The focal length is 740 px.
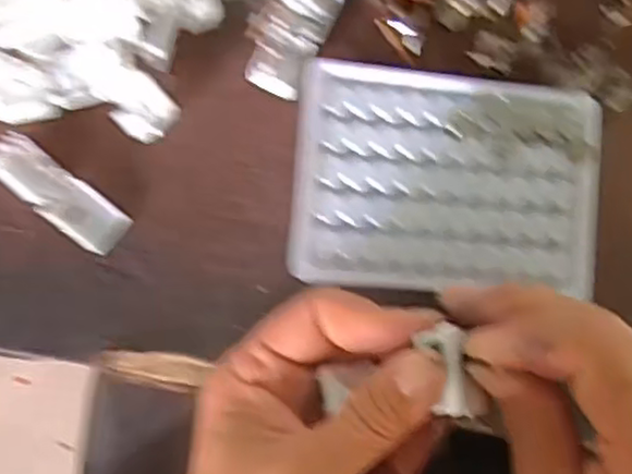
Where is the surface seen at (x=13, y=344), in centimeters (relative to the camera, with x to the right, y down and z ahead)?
(-12.5, 4.6, 32.3)

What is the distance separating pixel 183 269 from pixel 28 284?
0.063 meters

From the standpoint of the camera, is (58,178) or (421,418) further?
(58,178)

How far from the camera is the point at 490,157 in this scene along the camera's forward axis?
32.8cm

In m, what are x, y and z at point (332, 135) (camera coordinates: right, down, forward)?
(0.008, -0.044, 0.327)

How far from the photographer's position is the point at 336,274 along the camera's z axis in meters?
0.321

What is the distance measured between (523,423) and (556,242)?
0.416 ft

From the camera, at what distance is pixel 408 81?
0.332m

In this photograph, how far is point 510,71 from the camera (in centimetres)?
35.0

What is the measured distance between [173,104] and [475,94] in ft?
0.432

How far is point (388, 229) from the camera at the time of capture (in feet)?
1.058

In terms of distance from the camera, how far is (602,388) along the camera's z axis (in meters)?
0.190

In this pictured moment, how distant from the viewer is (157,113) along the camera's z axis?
0.328m

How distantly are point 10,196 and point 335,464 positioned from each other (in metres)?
0.186

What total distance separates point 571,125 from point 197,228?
0.563 feet

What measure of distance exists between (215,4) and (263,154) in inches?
2.62

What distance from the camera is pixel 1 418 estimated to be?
1.003 m

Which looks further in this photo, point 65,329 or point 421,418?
point 65,329

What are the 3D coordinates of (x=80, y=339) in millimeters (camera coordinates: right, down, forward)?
(-99, 44, 326)

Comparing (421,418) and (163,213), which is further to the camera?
(163,213)

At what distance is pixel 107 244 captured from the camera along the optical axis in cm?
32.6
